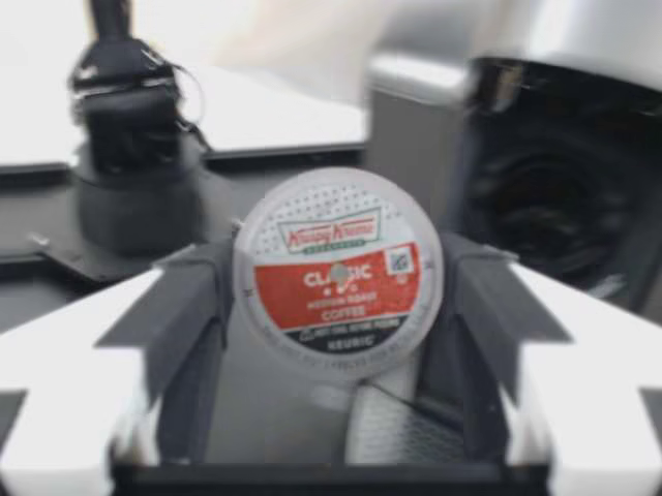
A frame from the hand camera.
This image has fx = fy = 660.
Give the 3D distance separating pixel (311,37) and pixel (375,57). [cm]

48.6 cm

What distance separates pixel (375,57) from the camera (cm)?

35.2 cm

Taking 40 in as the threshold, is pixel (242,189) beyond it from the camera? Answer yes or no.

no

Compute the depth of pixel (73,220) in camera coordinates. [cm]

61.1 cm

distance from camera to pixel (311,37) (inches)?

31.8 in

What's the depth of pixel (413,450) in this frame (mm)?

448 mm

